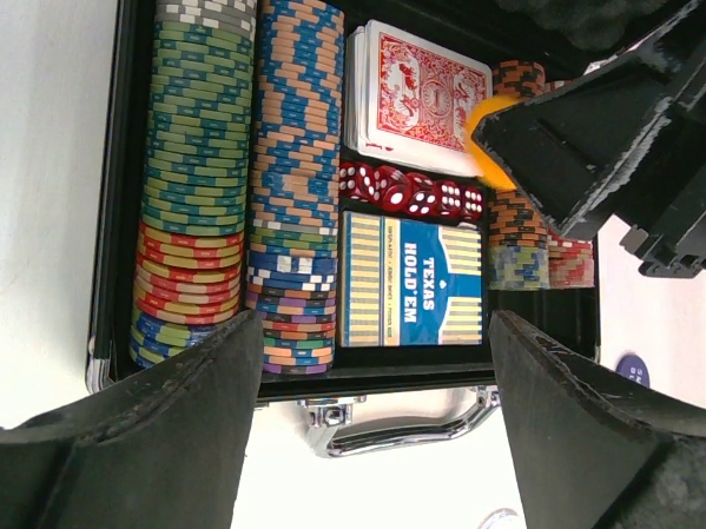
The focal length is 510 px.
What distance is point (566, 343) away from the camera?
1.100 ft

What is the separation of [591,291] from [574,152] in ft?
0.598

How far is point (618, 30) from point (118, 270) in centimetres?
32.8

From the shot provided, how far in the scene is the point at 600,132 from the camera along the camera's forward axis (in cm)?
17.3

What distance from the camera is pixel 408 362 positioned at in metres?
0.257

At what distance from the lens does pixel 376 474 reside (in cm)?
27.4

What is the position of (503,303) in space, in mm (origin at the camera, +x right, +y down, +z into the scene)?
(95, 24, 312)

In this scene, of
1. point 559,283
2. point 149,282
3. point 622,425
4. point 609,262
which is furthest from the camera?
point 609,262

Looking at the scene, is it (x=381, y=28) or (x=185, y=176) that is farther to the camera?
(x=381, y=28)

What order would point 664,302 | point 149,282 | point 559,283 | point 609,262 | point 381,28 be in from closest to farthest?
point 149,282, point 381,28, point 559,283, point 609,262, point 664,302

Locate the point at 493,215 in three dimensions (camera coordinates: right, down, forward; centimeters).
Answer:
(8.3, -2.9, 29.4)

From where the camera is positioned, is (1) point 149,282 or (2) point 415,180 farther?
(2) point 415,180

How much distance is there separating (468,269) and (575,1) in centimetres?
17.7

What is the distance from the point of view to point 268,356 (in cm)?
20.7

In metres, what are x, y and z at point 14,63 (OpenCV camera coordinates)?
(-0.131, -0.078, 0.203)

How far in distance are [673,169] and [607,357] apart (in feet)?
0.865

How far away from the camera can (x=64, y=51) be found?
0.695 ft

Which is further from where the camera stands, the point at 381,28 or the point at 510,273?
the point at 510,273

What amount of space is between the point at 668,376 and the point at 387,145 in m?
0.358

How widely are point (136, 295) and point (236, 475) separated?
0.315 feet

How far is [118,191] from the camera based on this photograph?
7.55 inches

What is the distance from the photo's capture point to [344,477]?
0.264m

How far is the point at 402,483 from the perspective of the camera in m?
0.282
